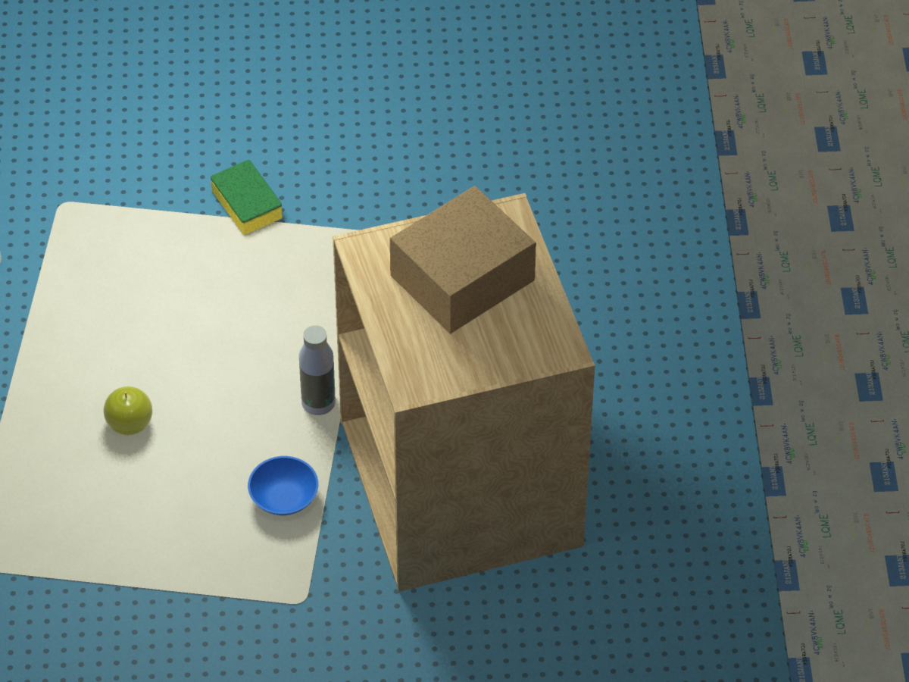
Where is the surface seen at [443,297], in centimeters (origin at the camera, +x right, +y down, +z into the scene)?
(-1.3, -5.1, 370.1)

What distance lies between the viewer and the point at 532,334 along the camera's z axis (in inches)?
147.30

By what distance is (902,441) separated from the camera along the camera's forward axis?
495.4cm

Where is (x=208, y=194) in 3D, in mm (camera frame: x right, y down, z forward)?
(-341, -203, 4371)

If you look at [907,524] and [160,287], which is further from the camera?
[907,524]

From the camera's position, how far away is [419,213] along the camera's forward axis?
4.351 m

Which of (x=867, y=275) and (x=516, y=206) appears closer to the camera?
(x=516, y=206)

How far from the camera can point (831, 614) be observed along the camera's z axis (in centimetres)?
475.6

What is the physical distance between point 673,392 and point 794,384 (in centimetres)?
89.4

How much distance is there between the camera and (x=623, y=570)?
3991 millimetres

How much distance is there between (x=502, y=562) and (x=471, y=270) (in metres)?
0.459

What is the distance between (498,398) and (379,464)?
0.414 meters

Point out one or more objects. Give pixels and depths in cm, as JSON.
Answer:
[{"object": "box", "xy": [462, 259], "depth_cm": 371.8}, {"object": "bowl", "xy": [282, 485], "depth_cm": 406.3}]

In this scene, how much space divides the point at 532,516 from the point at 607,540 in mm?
140

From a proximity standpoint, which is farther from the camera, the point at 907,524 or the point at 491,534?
the point at 907,524

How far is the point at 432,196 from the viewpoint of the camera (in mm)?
4370

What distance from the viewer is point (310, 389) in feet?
13.434

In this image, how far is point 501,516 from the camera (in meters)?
3.904
